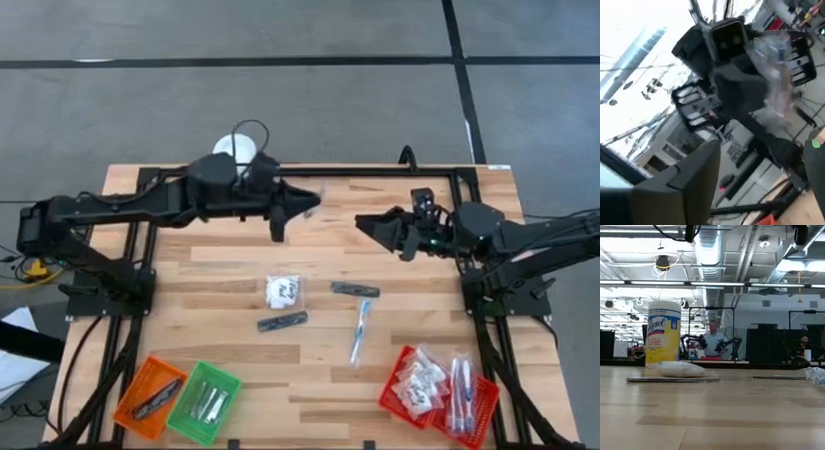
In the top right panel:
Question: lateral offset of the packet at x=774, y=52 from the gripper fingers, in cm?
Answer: 1.3 centimetres right

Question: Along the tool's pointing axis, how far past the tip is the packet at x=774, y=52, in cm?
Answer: ~6.8 centimetres

